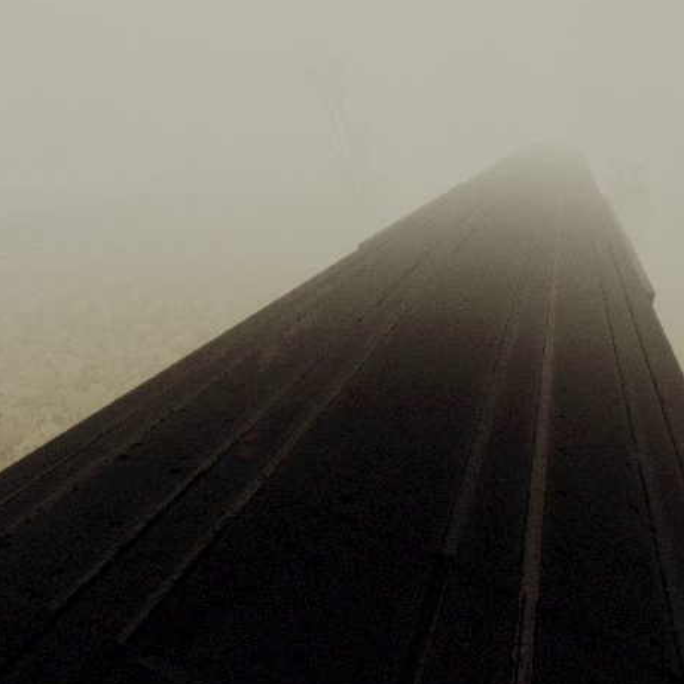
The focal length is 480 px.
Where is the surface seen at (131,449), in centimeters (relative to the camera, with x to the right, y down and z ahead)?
(-107, 54, 250)

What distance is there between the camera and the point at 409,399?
2.75 m

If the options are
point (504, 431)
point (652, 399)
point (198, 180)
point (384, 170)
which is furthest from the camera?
point (384, 170)

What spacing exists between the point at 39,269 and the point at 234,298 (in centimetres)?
906

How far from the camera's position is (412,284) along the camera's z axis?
4.58 m

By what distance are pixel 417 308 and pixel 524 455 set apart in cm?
179

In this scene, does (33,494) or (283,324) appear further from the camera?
(283,324)

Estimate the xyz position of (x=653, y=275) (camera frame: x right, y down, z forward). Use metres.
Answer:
(15.88, -3.39, 23.65)

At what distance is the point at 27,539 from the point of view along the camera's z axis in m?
2.00

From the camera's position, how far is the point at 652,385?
3385 mm

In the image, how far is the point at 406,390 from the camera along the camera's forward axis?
284 centimetres

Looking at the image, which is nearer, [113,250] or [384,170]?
[113,250]

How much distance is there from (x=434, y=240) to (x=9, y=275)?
18994 mm

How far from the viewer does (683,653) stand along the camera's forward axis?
1.70 metres

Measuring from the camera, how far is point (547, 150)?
75.2 feet

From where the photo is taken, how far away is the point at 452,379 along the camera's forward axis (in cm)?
298

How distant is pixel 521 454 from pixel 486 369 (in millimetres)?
784

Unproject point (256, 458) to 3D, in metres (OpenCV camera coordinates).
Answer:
(-0.40, 0.55, 2.32)

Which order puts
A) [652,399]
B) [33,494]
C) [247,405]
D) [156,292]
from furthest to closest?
[156,292] → [652,399] → [247,405] → [33,494]

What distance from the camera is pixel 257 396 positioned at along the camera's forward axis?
286 cm

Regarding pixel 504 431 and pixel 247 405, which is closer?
pixel 504 431
